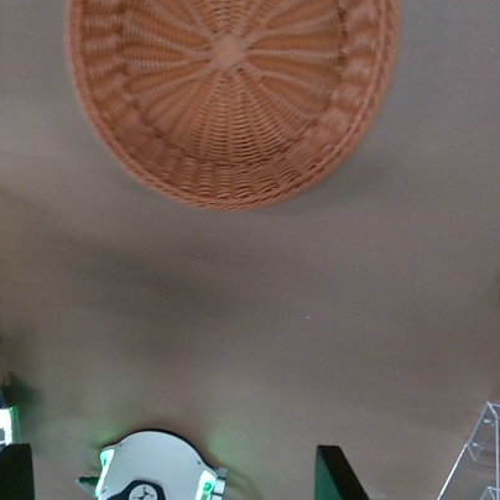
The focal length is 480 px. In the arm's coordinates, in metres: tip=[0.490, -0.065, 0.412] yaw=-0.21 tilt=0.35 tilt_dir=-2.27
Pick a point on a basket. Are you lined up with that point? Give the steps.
Basket: pixel (228, 100)
Spot straight below the gripper: (259, 184)
Gap right in the image ≈ -0.036 m
Gap up in the image ≈ 0.079 m
Image right, in the arm's axes = (cos(yaw), sin(yaw)) = (cos(-0.21), sin(-0.21)) = (0.978, -0.208)
Image up, in the arm's axes = (-sin(yaw), cos(yaw)) = (0.208, 0.978)
Move = gap right × image right + gap up × image up = -0.036 × (0.978, -0.208) + 0.079 × (0.208, 0.978) = (-0.019, 0.085) m
New position = tip + move = (0.490, -0.065) + (-0.019, 0.085) = (0.471, 0.020) m
Distance to move = √((-0.019)² + 0.085²) = 0.087 m
Lined up (within 0.02 m)? 0.087 ≥ 0.02, so no
